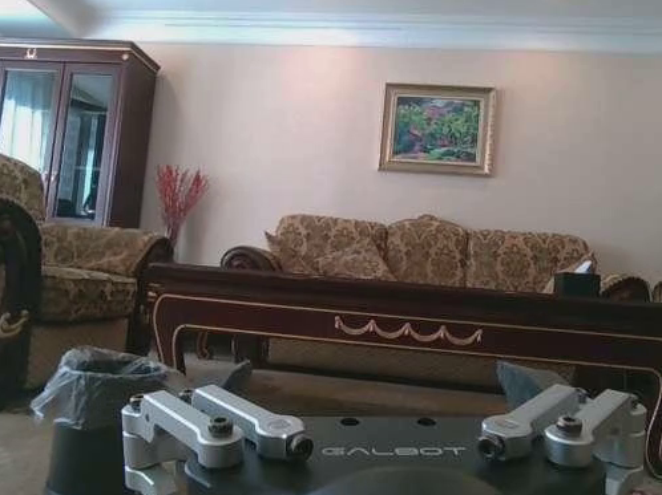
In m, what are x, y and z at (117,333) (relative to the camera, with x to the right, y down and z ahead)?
(-0.915, 0.372, 2.258)

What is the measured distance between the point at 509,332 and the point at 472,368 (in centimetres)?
119.6

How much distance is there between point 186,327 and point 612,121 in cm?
323.9

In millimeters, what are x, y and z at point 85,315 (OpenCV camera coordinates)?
(-911, 253, 1958)

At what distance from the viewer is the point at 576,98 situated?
3575 mm

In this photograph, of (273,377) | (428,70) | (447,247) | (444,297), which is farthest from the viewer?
(428,70)

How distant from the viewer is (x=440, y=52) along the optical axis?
376.4 cm

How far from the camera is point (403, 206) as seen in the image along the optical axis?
370.3 centimetres

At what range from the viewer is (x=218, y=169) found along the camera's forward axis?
3.946 meters

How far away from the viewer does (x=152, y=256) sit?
245.7cm

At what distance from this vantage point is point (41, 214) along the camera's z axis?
2551mm

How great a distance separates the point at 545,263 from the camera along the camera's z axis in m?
3.177

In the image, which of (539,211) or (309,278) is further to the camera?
(539,211)

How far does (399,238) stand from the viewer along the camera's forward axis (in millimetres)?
3410

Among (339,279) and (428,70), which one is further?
(428,70)

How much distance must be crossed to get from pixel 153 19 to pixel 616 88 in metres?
3.505

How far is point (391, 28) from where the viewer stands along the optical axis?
150.86 inches

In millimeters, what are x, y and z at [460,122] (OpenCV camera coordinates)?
(925, -890, 3676)

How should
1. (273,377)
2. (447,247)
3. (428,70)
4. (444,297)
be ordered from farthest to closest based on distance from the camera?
(428,70) > (447,247) > (273,377) > (444,297)

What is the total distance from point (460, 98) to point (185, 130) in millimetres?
2069

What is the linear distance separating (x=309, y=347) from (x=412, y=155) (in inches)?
66.69

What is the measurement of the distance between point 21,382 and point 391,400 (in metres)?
1.416

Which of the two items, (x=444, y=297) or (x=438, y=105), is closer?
(x=444, y=297)
